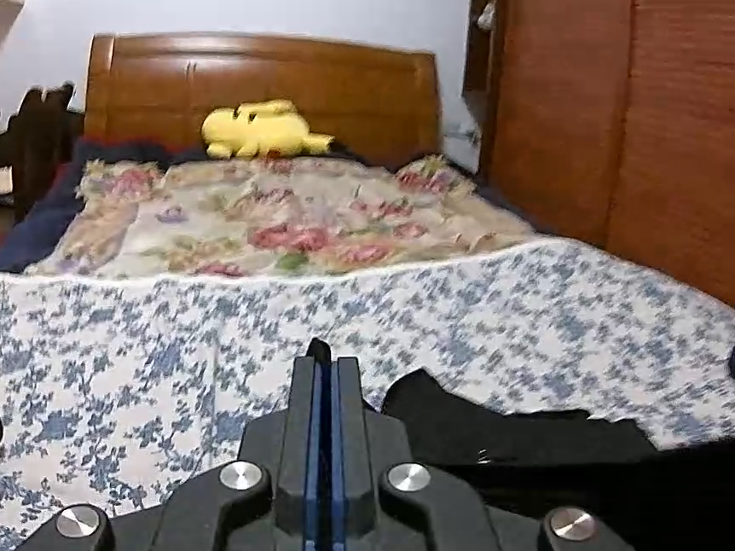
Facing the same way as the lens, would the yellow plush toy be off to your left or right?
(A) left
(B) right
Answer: A
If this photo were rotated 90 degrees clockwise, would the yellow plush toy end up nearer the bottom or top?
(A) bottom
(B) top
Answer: B
